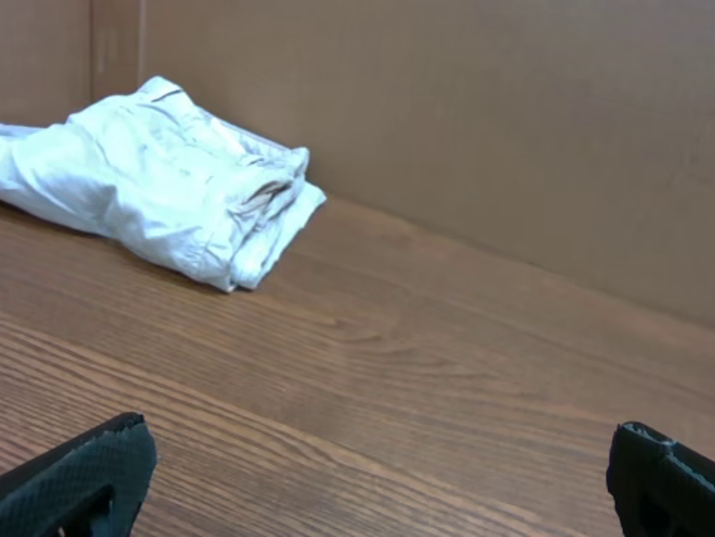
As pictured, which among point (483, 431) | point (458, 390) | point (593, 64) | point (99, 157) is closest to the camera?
point (483, 431)

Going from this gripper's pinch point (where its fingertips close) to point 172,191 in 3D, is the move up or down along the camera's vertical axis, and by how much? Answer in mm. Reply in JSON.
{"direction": "up", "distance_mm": 101}

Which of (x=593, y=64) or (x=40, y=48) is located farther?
(x=40, y=48)

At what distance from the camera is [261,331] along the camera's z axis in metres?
0.38

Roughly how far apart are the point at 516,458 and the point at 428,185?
0.37 metres

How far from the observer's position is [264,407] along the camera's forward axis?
0.32 m

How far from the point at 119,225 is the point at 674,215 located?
1.910 feet

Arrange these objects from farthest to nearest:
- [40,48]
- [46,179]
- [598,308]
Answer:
[40,48] > [598,308] > [46,179]

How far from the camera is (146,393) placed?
30.3 centimetres

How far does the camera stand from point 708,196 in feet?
1.72

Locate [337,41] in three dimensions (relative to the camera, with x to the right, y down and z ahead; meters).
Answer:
(-0.023, -0.266, 0.567)

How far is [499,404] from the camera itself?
1.215 feet

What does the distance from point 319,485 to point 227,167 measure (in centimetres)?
33.5

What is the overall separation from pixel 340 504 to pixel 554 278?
1.428 feet

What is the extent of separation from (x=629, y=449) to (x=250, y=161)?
1.664ft

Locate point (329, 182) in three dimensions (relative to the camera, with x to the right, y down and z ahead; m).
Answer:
(-0.036, -0.113, 0.645)

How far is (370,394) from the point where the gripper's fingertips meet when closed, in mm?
258

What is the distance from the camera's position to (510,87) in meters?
0.53

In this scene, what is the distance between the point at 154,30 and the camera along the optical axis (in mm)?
634

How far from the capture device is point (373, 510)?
0.27 m

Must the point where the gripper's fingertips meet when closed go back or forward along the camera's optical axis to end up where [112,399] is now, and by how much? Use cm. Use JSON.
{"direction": "forward", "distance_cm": 19.8}

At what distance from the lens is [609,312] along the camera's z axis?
554 millimetres

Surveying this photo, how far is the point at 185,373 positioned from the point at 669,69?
0.54 meters

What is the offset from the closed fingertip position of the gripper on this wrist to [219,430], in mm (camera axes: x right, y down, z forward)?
(-86, 62, 197)

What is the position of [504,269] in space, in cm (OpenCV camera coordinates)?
(17.9, 0.1, 58.1)

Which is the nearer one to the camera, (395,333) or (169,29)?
(395,333)

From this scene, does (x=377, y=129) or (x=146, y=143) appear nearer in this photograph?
(x=146, y=143)
